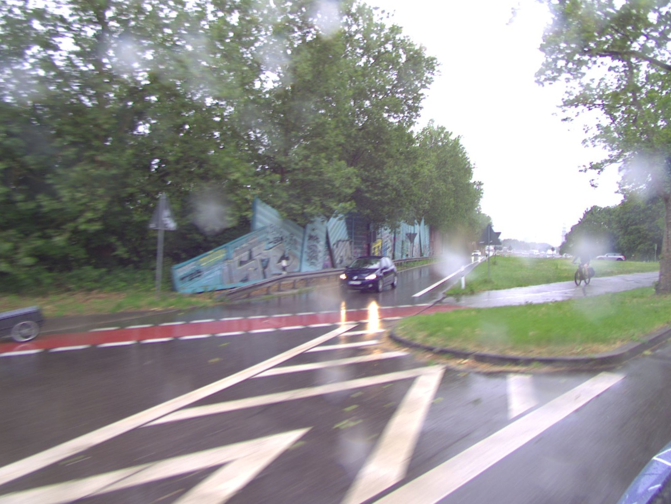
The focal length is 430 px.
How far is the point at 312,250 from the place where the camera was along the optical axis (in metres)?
23.1

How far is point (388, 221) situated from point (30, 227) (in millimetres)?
21558

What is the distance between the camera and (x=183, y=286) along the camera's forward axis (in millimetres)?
13780

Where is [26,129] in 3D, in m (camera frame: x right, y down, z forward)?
(-9.70, -3.71, 13.13)

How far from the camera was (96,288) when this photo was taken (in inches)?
528

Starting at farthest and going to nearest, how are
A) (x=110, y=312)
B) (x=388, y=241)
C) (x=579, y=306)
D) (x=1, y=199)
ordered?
1. (x=388, y=241)
2. (x=1, y=199)
3. (x=579, y=306)
4. (x=110, y=312)

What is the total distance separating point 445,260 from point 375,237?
2851 cm

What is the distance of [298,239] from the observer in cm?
2185

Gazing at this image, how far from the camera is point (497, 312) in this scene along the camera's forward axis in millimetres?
10084

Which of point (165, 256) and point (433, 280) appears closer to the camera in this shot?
point (165, 256)

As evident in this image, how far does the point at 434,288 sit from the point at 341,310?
8.35m

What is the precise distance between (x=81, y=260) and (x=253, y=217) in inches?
259

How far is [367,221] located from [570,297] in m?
17.2

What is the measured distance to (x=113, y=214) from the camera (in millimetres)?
14398

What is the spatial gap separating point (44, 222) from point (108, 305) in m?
4.87

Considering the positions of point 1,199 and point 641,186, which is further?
point 641,186

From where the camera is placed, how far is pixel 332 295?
880 inches

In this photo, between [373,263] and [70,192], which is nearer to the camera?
[70,192]

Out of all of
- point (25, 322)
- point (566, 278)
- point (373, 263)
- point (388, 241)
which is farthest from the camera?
point (388, 241)

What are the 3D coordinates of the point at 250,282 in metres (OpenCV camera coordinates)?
(-3.48, 1.18, 17.49)

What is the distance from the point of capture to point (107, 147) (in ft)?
44.4

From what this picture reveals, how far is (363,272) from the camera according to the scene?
1753 cm

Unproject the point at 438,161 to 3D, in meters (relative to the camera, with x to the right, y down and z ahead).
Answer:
(12.86, -10.95, 54.07)
